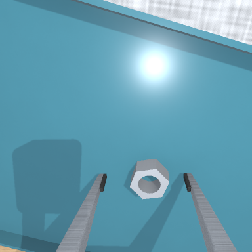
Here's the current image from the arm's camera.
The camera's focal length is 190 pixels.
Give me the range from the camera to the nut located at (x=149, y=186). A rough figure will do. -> In camera coordinates, the nut located at (x=149, y=186) has a depth of 149 mm.
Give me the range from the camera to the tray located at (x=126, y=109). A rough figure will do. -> In camera coordinates, the tray located at (x=126, y=109) has a depth of 132 mm.
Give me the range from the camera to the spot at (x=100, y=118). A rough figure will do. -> In camera coordinates, the spot at (x=100, y=118) has a depth of 138 mm.
